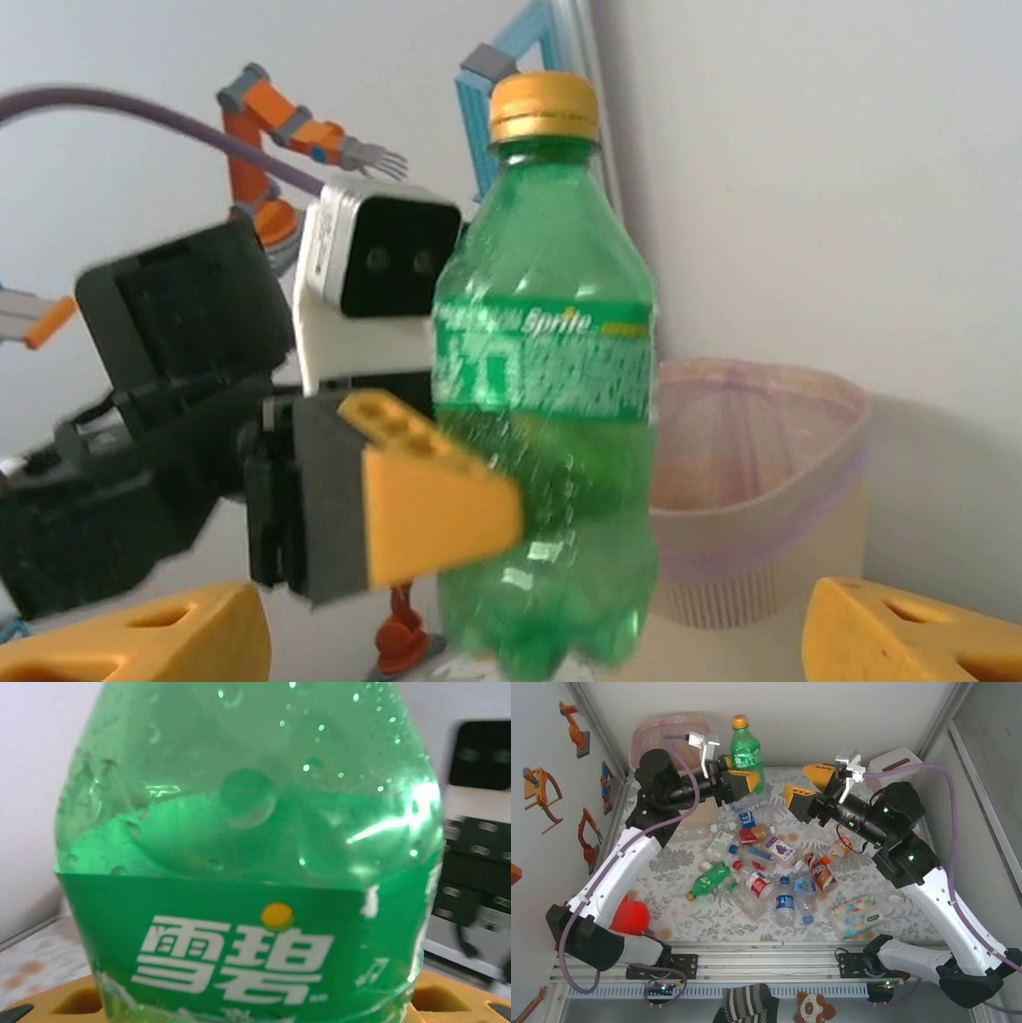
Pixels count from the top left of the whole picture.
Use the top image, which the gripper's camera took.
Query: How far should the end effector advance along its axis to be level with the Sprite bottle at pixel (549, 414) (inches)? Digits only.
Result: 3.3
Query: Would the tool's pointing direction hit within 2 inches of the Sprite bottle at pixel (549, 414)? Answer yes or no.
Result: yes
